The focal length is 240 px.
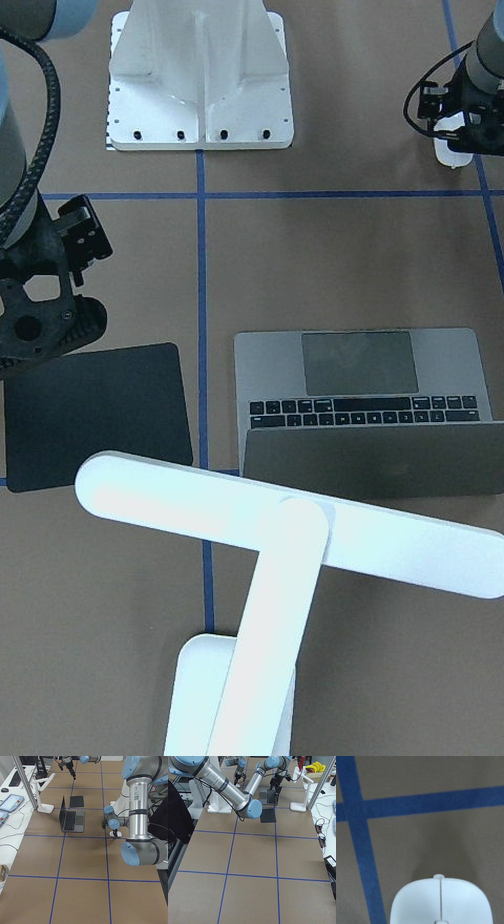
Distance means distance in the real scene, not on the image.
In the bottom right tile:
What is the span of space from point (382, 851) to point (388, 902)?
0.033 metres

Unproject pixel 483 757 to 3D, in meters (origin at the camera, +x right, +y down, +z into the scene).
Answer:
(0.031, -0.040, 0.116)

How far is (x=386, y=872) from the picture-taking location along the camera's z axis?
13.8 cm

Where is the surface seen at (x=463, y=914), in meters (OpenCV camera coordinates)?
(0.023, 0.040, 0.127)

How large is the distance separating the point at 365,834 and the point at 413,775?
4.1cm

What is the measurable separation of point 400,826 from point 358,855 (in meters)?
0.029

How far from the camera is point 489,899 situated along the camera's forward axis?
14.2 cm

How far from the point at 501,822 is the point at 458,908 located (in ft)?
0.167

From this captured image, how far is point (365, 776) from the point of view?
0.121m

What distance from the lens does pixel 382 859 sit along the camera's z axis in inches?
5.35

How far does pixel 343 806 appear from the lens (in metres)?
0.126

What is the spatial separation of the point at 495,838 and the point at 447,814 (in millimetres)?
30

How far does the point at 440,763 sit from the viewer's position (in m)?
0.118

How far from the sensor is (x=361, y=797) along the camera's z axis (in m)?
0.124

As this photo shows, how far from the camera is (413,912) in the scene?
12.8 centimetres

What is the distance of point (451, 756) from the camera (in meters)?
0.116

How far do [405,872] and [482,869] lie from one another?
1.74 inches

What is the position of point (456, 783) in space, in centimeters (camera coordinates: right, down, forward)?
(1.8, -2.8, 12.1)
